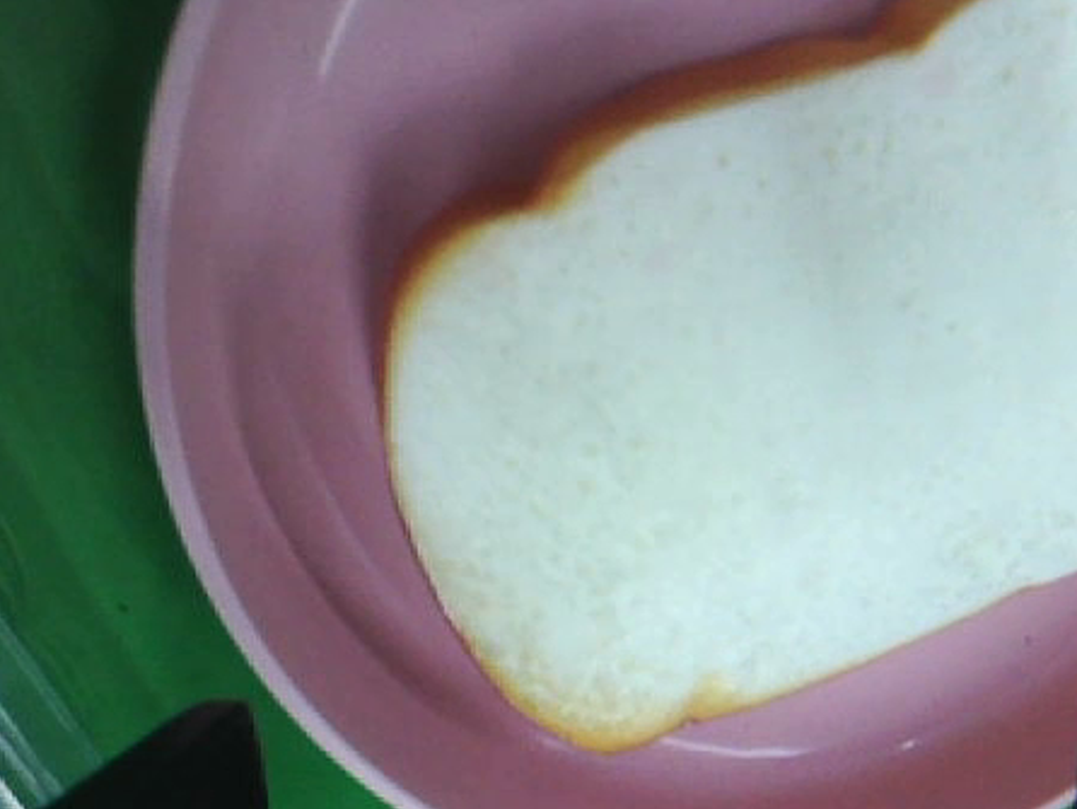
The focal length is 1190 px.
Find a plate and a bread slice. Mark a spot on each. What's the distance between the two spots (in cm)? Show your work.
Plate: at (348, 83), depth ≈ 16.1 cm
Bread slice: at (805, 373), depth ≈ 18.3 cm
Gap across the image ≈ 7.4 cm
Depth gap = 18.3 - 16.1 = 2.2 cm
Total distance = √(gap across the image² + depth gap²) = √(7.4² + 2.2²) = 7.7 cm
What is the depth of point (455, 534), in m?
0.177
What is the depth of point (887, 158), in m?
0.172
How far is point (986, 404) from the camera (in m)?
0.195
